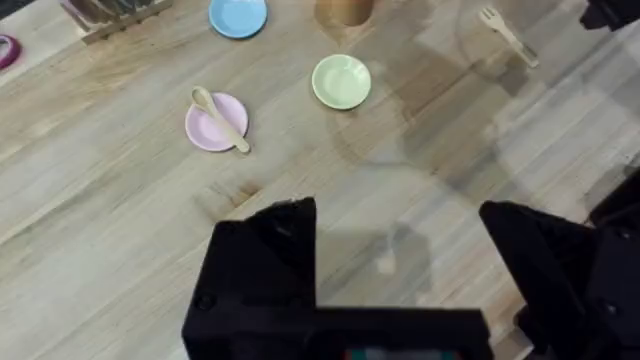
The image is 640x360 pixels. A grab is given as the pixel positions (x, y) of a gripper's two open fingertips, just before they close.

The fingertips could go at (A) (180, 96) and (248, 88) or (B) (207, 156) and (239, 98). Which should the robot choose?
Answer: B

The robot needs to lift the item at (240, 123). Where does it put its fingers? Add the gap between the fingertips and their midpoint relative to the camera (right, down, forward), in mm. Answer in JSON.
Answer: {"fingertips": [[186, 140], [248, 107]], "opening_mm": 90, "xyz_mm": [-130, -78, 475]}

